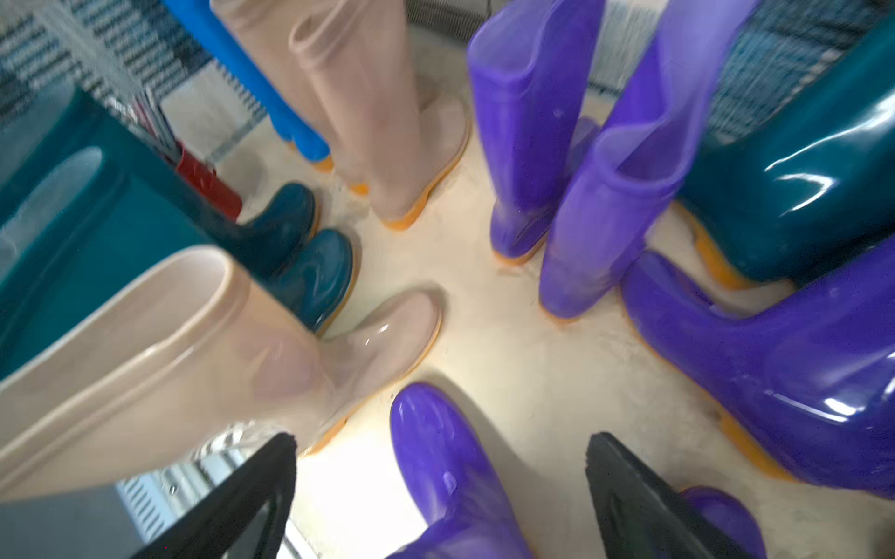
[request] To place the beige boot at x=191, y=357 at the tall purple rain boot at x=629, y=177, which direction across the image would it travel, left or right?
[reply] right
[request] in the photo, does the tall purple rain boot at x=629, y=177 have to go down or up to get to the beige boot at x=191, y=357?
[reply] down
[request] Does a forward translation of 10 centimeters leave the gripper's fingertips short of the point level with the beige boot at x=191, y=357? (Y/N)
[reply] N
